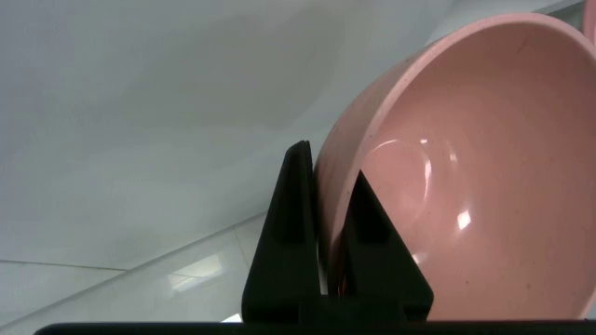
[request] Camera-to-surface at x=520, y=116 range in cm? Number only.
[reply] 15.0
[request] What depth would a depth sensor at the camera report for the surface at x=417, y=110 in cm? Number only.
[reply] 15.8
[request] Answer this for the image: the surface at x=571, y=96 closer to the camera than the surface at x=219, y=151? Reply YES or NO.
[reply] YES.
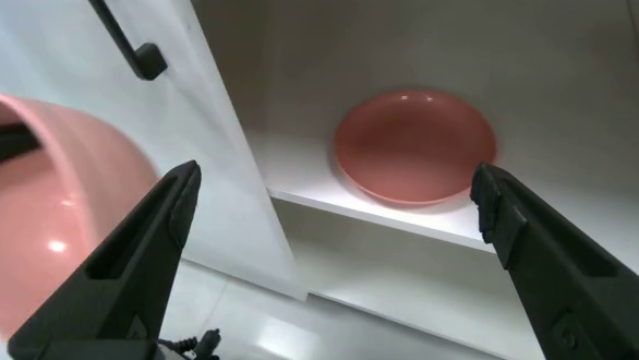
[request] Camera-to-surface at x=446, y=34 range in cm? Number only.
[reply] 52.7
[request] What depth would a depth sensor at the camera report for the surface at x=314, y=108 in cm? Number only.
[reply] 45.6
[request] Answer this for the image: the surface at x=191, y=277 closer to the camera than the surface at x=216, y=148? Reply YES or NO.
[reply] NO.
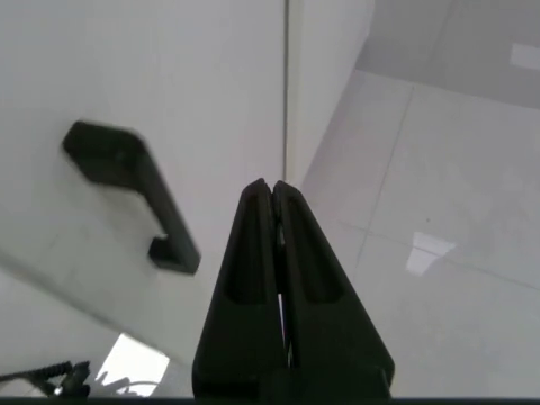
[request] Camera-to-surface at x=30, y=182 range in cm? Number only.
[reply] 9.6
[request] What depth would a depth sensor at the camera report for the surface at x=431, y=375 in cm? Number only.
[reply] 69.5
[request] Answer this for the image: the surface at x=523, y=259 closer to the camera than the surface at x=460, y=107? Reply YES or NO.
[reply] YES.
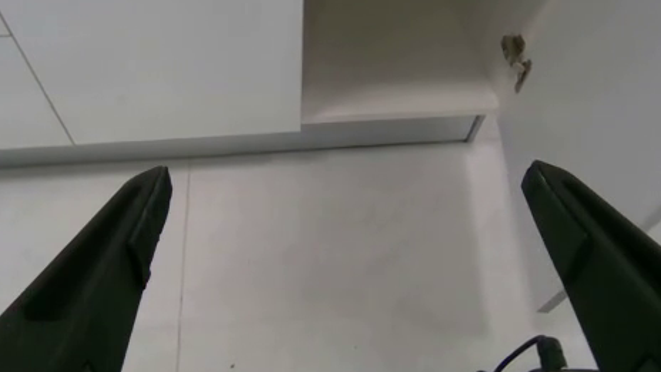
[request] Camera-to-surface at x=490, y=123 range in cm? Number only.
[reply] 102.1
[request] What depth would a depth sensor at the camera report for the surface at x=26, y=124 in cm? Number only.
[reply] 73.6
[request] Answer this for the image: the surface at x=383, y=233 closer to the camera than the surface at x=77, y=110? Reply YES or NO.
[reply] NO.
